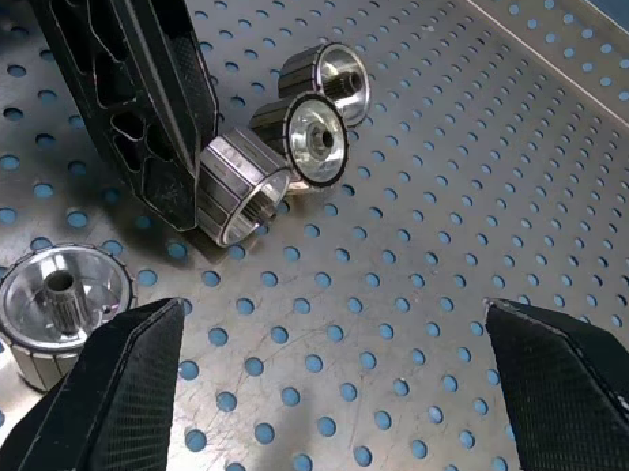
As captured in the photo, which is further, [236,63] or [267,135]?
[236,63]

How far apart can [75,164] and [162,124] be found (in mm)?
57

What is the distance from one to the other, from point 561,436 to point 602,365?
1.2 cm

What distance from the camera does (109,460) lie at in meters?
0.063

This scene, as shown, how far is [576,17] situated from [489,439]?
0.941ft

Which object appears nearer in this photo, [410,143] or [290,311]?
[290,311]

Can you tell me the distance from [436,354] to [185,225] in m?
0.106

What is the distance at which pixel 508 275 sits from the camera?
245 millimetres

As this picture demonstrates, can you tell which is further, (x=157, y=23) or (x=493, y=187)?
(x=493, y=187)

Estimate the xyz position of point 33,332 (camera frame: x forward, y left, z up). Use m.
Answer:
(0.130, 0.072, -0.025)

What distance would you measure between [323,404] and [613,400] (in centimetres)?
11.7

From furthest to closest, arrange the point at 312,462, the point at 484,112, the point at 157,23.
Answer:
the point at 484,112 → the point at 312,462 → the point at 157,23

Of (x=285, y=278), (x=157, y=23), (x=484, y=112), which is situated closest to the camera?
(x=157, y=23)

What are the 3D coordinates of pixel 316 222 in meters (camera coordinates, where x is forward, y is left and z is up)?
(0.213, -0.001, 0.005)

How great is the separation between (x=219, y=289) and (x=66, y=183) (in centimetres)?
6.3

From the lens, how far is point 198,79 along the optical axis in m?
0.177

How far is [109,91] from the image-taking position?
147 millimetres

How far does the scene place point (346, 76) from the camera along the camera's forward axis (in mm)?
239

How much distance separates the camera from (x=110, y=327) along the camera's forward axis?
0.267ft

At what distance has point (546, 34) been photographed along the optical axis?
367 millimetres

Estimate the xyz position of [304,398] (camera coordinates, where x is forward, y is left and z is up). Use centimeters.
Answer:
(17.1, 0.3, -5.3)

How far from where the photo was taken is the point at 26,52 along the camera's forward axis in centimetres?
19.7

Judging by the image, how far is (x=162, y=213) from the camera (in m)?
0.170
